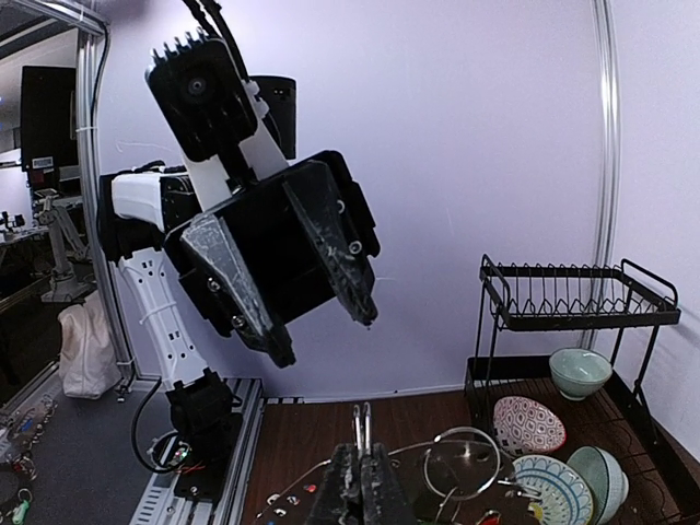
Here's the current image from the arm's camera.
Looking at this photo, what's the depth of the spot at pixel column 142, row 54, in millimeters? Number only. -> 521
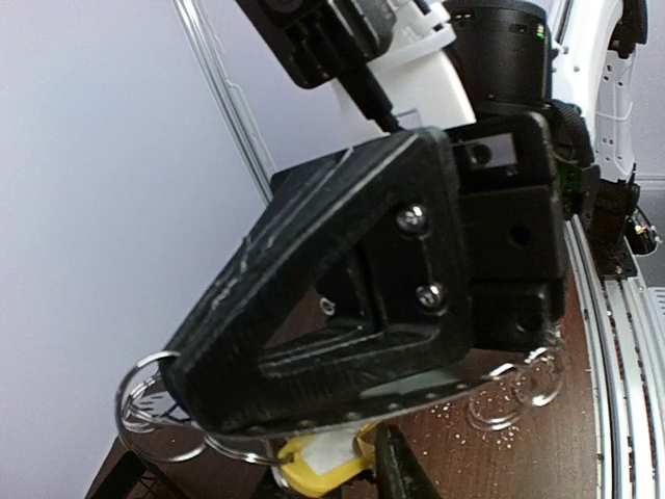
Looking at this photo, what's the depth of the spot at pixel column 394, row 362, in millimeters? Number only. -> 81
